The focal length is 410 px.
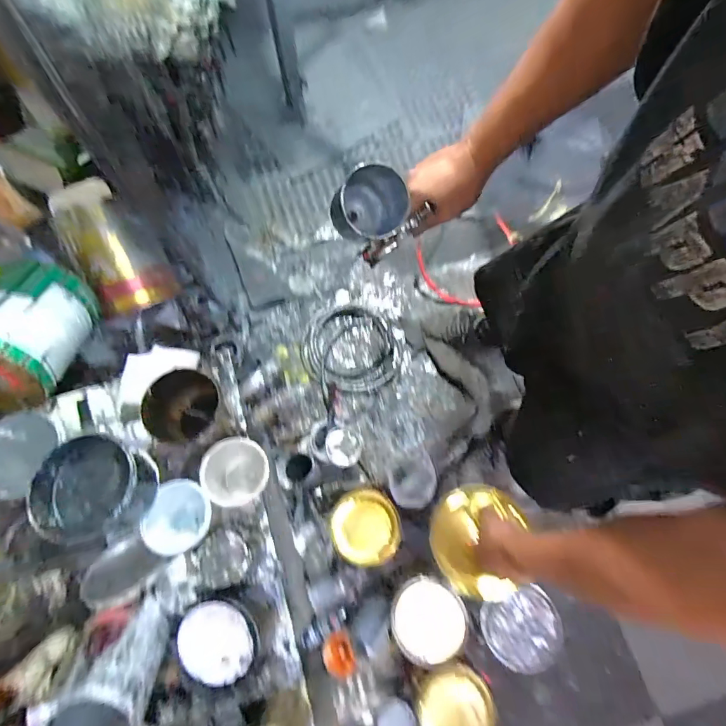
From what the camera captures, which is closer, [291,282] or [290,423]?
[290,423]

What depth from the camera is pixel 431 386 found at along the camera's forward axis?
1284 millimetres

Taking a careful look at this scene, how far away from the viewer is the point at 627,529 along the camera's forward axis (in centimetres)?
36.2

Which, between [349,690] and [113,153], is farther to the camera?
[349,690]

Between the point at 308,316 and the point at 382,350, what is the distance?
0.291 meters

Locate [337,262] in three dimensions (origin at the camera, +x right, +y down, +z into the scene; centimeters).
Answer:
(-9.1, -35.6, 146.2)

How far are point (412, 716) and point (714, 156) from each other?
1.289 meters

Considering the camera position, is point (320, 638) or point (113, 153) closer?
point (113, 153)

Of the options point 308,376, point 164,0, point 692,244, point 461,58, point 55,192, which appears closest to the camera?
point 692,244

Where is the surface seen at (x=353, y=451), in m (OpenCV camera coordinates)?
(-0.025, 0.242, 1.125)

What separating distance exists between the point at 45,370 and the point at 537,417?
797mm

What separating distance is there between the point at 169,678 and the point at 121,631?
4.43 inches

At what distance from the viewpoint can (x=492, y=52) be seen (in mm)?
1743

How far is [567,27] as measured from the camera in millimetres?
358

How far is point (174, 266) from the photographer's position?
0.938 m

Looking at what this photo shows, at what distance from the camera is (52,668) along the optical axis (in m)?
0.516

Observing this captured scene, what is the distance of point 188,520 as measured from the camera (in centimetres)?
63.7

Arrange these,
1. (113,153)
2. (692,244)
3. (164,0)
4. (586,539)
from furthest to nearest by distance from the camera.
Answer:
(113,153)
(164,0)
(586,539)
(692,244)

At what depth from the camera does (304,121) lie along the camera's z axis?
159.4 centimetres

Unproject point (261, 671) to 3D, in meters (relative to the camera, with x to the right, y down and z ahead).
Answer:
(-0.133, 0.405, 0.541)

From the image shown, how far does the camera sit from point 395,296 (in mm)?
1385

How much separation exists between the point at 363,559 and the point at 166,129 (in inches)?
36.52

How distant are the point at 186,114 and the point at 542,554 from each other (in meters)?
0.770
